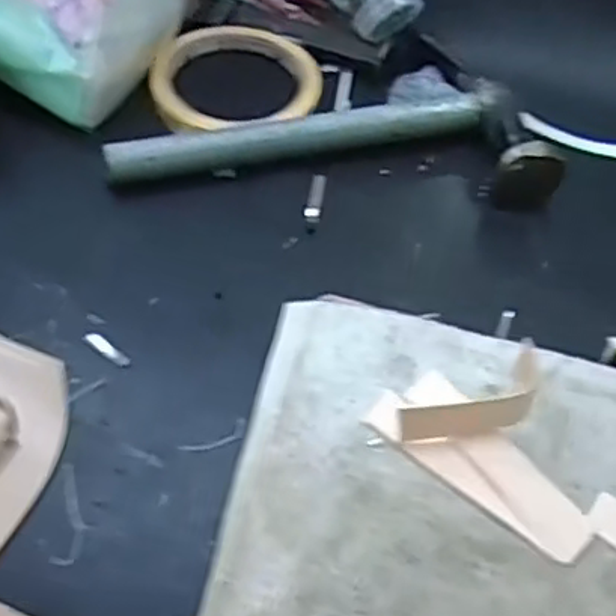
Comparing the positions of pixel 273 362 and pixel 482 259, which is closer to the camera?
pixel 273 362

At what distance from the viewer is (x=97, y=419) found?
0.37 m

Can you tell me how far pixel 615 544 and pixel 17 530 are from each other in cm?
22.7

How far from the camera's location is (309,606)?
30.0 cm

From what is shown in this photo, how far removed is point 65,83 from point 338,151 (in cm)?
14.7

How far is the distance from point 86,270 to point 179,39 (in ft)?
0.56

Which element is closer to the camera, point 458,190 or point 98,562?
point 98,562

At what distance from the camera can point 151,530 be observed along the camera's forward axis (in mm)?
340

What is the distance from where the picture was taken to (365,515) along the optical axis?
1.060 ft

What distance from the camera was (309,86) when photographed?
0.51 metres

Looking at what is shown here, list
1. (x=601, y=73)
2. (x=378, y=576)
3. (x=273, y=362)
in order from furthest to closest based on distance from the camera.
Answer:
(x=601, y=73) > (x=273, y=362) > (x=378, y=576)

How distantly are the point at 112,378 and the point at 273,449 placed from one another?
8.8cm

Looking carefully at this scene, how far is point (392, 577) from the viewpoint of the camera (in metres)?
0.31

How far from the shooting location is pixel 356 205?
46.0 centimetres

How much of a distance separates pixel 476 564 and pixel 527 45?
1.145 ft

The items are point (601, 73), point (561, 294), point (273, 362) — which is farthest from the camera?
point (601, 73)

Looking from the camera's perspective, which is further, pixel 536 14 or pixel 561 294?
pixel 536 14

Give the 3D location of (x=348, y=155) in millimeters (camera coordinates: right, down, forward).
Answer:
(22, -83, 481)

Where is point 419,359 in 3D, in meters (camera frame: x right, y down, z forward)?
(0.047, 0.022, 0.368)

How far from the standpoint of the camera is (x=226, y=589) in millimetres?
301

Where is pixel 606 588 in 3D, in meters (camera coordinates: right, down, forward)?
(0.109, 0.102, 0.315)

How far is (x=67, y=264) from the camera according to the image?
0.42 m
